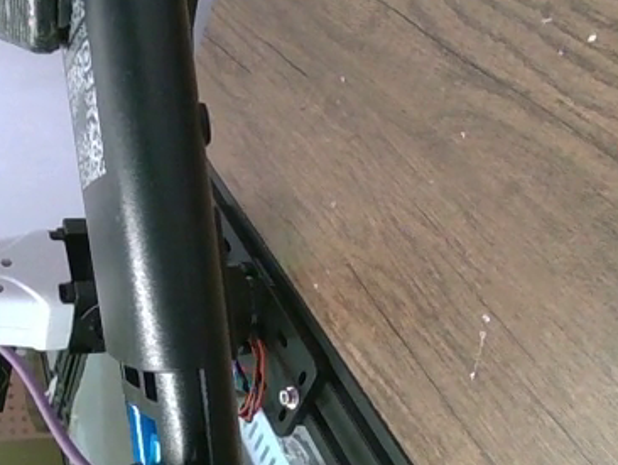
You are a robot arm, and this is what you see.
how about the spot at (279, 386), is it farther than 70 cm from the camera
no
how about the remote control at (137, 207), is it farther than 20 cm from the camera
no
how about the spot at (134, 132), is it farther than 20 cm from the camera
no
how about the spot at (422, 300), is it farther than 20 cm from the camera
yes
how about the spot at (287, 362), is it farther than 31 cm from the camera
yes
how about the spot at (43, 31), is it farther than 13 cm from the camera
no
